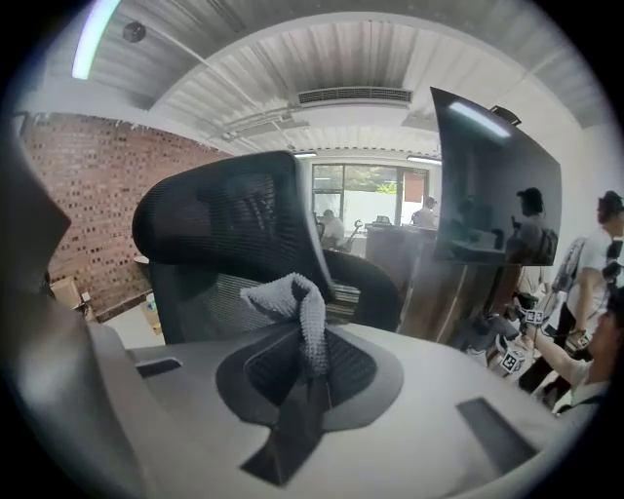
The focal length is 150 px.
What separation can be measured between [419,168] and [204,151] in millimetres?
4945

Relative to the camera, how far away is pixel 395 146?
2.767m

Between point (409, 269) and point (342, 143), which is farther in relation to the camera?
point (342, 143)

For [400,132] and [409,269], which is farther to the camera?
[400,132]

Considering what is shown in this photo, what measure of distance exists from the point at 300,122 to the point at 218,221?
99.23 inches

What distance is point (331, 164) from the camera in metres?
3.803

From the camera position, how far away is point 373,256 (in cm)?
86.4

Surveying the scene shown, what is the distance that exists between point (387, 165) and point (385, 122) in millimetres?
2061

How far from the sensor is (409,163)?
3116 millimetres

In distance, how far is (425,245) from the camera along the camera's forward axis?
2.314 feet

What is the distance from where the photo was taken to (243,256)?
148 mm

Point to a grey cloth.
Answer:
(295, 304)

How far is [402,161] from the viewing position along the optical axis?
10.416ft

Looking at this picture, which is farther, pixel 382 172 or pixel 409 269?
pixel 382 172

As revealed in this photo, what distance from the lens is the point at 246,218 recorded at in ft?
0.458

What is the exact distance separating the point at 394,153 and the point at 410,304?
3.802m

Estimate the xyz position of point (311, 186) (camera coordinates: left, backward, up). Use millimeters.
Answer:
(10, -4091, 1762)

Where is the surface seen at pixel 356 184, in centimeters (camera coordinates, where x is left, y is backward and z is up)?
(-122.0, -375.5, 171.2)
